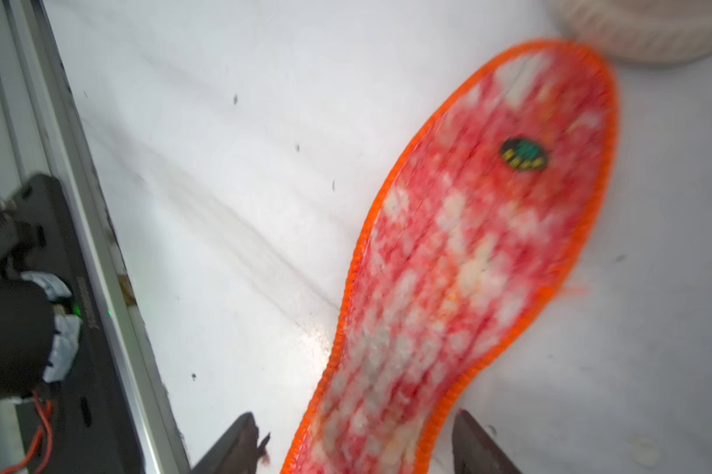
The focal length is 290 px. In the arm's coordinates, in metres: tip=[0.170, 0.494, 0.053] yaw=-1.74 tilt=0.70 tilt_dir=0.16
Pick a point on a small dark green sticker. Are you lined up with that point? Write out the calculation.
Small dark green sticker: pixel (523, 153)
Spot straight below the gripper: (369, 410)
Offset right in the picture ≈ 0.061 m
Offset up in the picture ≈ 0.090 m
Picture right, in the arm's axes = (cos(yaw), sin(yaw)) = (cos(-1.74), sin(-1.74)) = (-0.168, -0.986)
Picture up, in the arm's axes = (-sin(yaw), cos(yaw)) = (0.986, -0.168)
Move = offset right * picture right + offset up * picture up = 0.061 * (-0.168, -0.986) + 0.090 * (0.986, -0.168) = (0.078, -0.075) m
Goal = tip + move = (0.170, 0.494) + (0.078, -0.075) = (0.248, 0.419) m
Length of the move = sqrt(0.078^2 + (-0.075)^2) = 0.108 m
Lined up (within 0.02 m)? 0.108 >= 0.02, so no
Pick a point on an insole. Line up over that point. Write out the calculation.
Insole: pixel (485, 210)
Spot straight below the gripper: (369, 410)
Offset right in the picture ≈ 0.047 m
Offset up in the picture ≈ 0.071 m
Picture right, in the arm's axes = (cos(yaw), sin(yaw)) = (cos(-1.74), sin(-1.74)) = (-0.168, -0.986)
Picture up, in the arm's axes = (-sin(yaw), cos(yaw)) = (0.986, -0.168)
Move = offset right * picture right + offset up * picture up = 0.047 * (-0.168, -0.986) + 0.071 * (0.986, -0.168) = (0.062, -0.058) m
Goal = tip + move = (0.170, 0.494) + (0.062, -0.058) = (0.232, 0.436) m
Length of the move = sqrt(0.062^2 + (-0.058)^2) = 0.085 m
Lined up already (within 0.02 m)? 0.085 >= 0.02, so no
